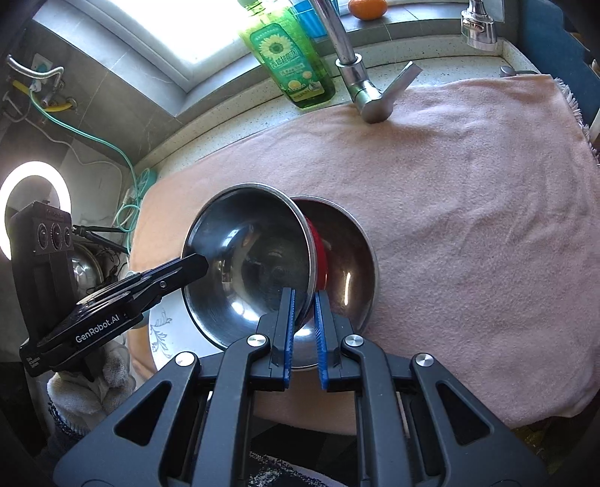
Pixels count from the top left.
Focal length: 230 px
Input: is pixel [165, 322] closer than 200 millimetres to the camera
Output: No.
Input: Estimate the extra distance from the camera to pixel [279, 95] compared with pixel [159, 269]. I need it in mm.
Output: Around 280 millimetres deeper.
Input: camera to pixel [291, 106] longer than camera to pixel [230, 272]?
Output: Yes.
Input: How far from the camera would you say pixel [446, 102] is in mm?
Output: Roughly 222 millimetres.
Input: Give me the depth of pixel [201, 260]. I need it in mm.
Output: 161 millimetres.
Input: How far is pixel [446, 102] from pixel [165, 322] in mm?
Output: About 512 millimetres.
